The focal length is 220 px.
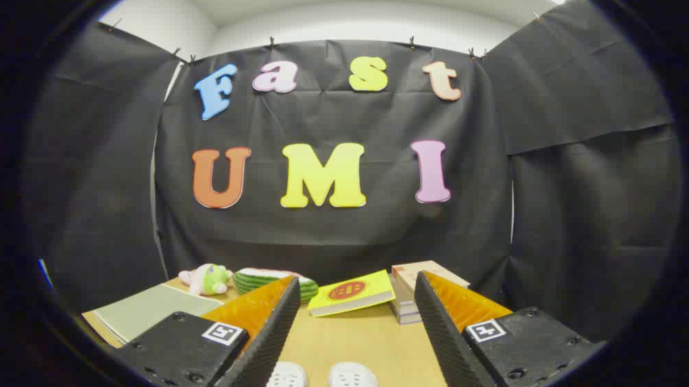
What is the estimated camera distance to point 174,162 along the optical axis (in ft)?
2.82

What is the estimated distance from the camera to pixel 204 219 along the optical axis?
88.3 centimetres

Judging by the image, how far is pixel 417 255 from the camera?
34.07 inches

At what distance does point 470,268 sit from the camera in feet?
2.75

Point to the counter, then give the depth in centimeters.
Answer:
(360, 343), 44.2 centimeters

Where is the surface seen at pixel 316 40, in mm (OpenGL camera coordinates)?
(-168, 966, -930)

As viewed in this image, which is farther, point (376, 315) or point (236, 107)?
point (236, 107)

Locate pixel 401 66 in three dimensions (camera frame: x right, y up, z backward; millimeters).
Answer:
(274, 719, -898)

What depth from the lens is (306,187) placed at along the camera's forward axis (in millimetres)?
892

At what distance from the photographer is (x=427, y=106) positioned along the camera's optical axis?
2.874 feet

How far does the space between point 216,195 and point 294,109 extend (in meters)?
0.57

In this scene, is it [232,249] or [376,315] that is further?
[232,249]

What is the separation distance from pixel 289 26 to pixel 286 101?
28.07 inches

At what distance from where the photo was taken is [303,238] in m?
0.88

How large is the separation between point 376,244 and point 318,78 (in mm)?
889

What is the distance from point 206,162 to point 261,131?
1.051 feet

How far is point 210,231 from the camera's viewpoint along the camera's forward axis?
2.885 feet
